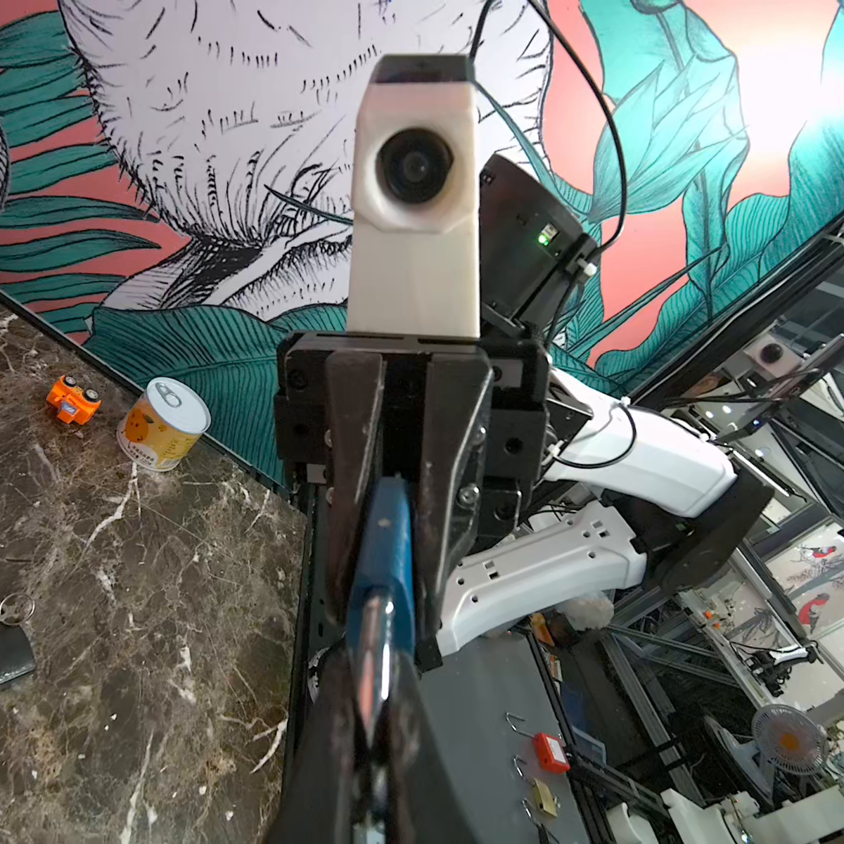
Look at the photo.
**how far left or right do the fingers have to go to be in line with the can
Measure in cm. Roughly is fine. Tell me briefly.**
About 20 cm left, I think.

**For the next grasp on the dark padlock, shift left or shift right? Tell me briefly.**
Left, I think.

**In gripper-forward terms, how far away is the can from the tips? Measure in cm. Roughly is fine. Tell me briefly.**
37 cm.

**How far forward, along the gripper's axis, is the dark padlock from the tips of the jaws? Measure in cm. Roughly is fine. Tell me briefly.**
15 cm from the fingertips.

